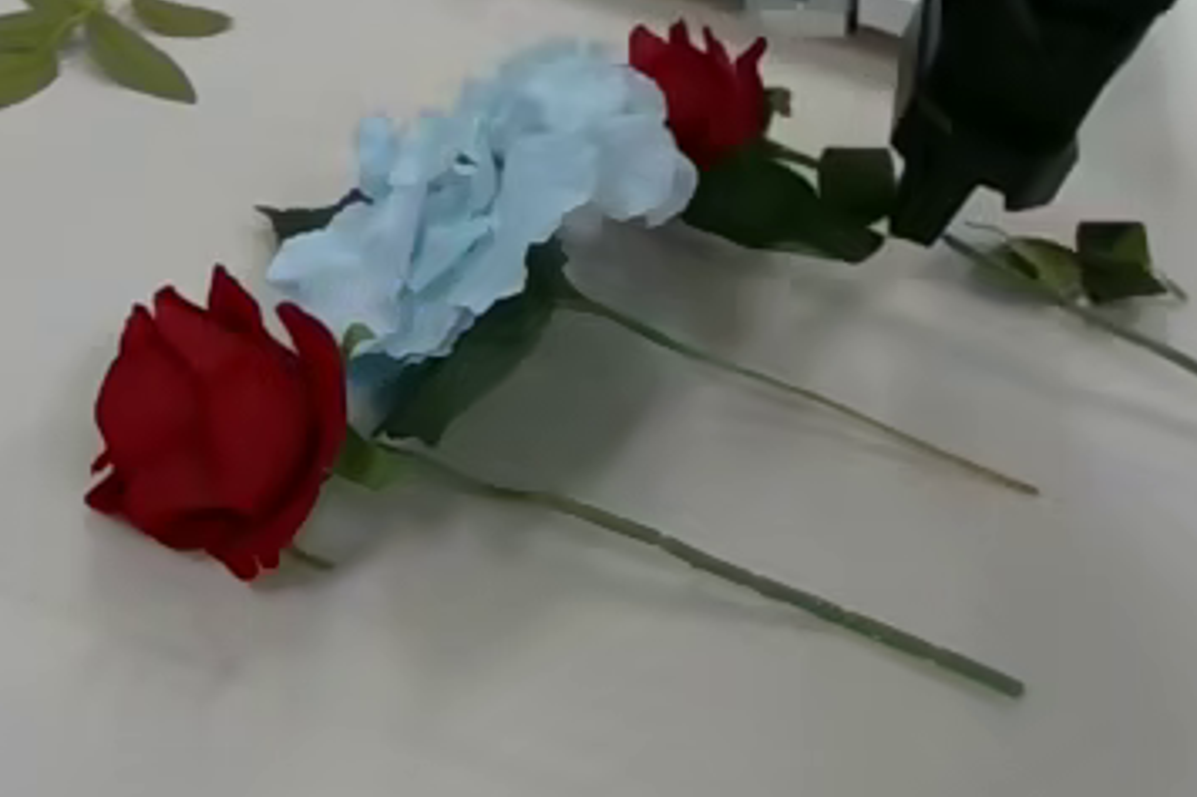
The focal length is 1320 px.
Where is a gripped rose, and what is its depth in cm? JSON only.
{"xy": [701, 92], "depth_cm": 51.0}
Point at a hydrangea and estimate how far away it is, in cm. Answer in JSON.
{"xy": [485, 196], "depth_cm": 43.4}
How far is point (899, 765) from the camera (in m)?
0.41
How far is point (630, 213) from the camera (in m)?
0.44
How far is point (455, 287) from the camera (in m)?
0.42
